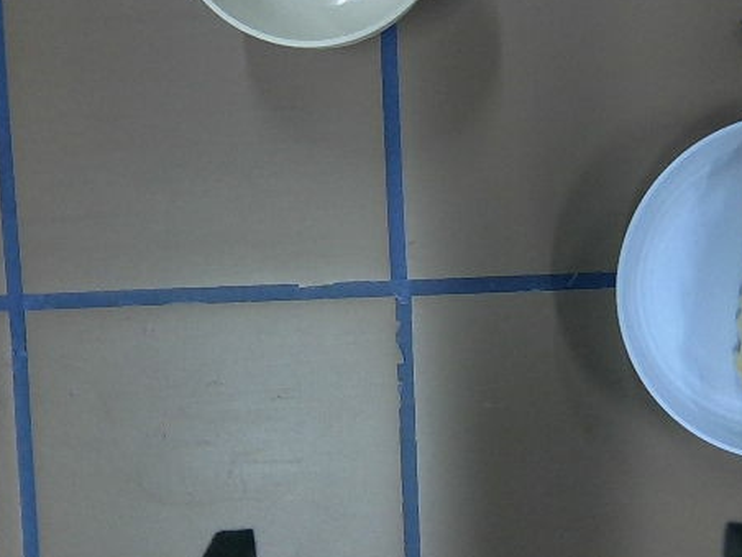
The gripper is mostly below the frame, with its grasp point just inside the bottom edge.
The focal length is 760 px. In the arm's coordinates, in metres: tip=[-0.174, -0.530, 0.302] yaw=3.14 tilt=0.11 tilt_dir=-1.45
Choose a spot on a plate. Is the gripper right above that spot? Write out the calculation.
Plate: pixel (687, 245)
Spot straight below the gripper: (458, 361)
Error right in the image ≈ 0.139 m
Error up in the image ≈ 0.068 m
Image right, in the arm's axes = (cos(yaw), sin(yaw)) = (cos(3.14), sin(3.14)) = (-1.000, 0.002)
Image up, in the arm's axes = (-sin(yaw), cos(yaw)) = (-0.002, -1.000)
Move = error right × image right + error up × image up = 0.139 × (-1.000, 0.002) + 0.068 × (-0.002, -1.000) = (-0.139, -0.068) m
New position = tip + move = (-0.174, -0.530) + (-0.139, -0.068) = (-0.313, -0.598) m
Length of the move = √((-0.139)² + (-0.068)²) = 0.155 m
Lined up (within 0.02 m)? 0.155 ≥ 0.02, so no
